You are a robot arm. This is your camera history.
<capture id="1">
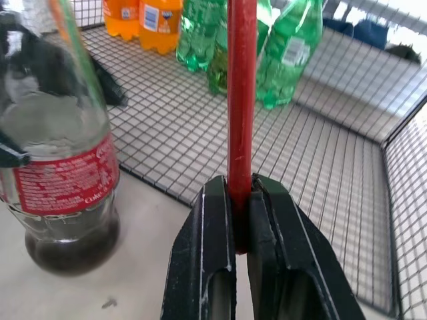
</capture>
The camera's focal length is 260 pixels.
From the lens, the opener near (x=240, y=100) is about 2.7 inches away.
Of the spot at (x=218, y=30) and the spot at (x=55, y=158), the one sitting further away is the spot at (x=218, y=30).
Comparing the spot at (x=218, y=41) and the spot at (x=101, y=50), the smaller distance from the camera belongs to the spot at (x=218, y=41).
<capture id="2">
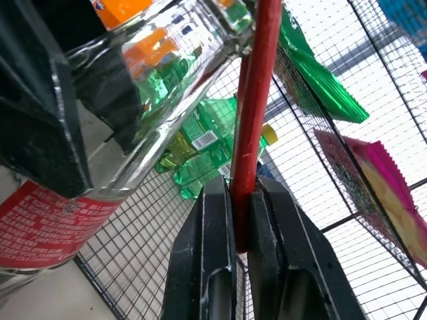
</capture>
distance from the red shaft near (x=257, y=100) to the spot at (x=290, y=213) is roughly 1.3 inches
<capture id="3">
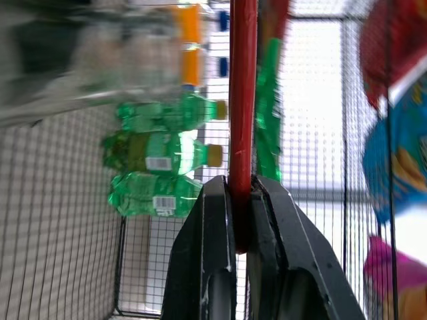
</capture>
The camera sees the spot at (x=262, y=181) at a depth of 3.5 inches.
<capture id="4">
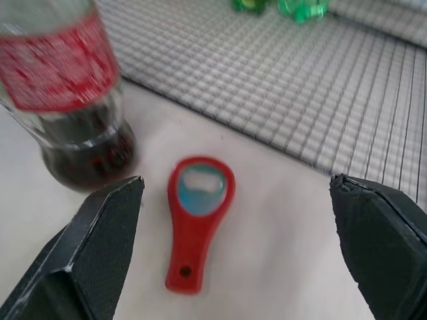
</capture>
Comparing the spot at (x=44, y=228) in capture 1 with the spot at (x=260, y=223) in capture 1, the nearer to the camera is the spot at (x=260, y=223) in capture 1.
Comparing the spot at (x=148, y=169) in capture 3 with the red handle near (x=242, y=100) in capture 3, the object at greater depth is the spot at (x=148, y=169) in capture 3.
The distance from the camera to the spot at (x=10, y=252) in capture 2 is 3.7 inches.
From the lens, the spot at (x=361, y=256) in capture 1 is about 9.4 inches away.
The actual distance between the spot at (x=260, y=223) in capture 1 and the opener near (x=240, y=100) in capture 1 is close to 1.3 inches.
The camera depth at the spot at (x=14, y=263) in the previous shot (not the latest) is 9.1 inches.
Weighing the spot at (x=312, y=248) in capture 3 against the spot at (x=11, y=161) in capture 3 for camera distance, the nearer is the spot at (x=312, y=248) in capture 3.
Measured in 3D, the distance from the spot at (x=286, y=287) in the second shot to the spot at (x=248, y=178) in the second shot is 1.2 inches.
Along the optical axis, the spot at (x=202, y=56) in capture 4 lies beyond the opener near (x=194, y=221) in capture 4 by 4.4 inches.
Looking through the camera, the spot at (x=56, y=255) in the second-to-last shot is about 11.2 inches away.
